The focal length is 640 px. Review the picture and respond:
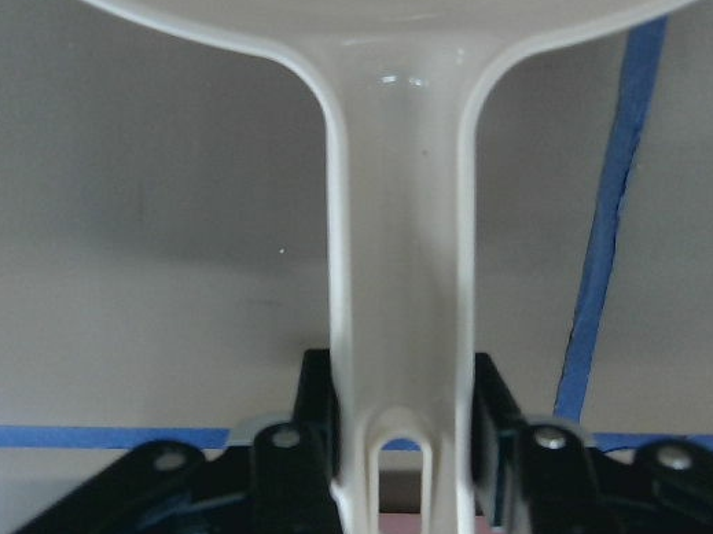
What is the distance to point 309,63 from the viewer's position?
13.6 cm

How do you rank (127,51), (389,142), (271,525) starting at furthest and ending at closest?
(127,51), (389,142), (271,525)

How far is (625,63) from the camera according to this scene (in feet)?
0.612

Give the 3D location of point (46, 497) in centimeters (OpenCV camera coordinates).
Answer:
(-11.1, 8.3, 22.8)

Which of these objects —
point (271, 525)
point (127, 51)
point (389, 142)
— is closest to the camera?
point (271, 525)

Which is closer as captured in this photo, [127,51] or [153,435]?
[127,51]

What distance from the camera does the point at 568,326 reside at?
8.45 inches

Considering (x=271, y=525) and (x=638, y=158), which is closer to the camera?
(x=271, y=525)

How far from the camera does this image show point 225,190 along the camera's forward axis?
0.193 m

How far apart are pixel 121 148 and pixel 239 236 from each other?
0.043 m

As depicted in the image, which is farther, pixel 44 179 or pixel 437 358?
pixel 44 179

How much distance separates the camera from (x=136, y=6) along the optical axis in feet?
0.420

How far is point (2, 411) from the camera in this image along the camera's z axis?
8.47 inches

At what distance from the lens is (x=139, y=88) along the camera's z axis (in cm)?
18.1

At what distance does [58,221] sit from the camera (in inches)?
7.65

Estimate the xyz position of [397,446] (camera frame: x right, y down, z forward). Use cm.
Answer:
(1.1, 4.8, 17.1)

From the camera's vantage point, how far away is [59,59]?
178 mm

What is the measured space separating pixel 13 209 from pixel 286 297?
88 mm

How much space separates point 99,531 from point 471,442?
80 millimetres

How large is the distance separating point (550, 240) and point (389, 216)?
0.265ft

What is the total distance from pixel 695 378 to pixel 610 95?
0.105m

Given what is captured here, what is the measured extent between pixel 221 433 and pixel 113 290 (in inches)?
2.44

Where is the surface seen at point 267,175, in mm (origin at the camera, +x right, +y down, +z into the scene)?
(-27, -28, 192)
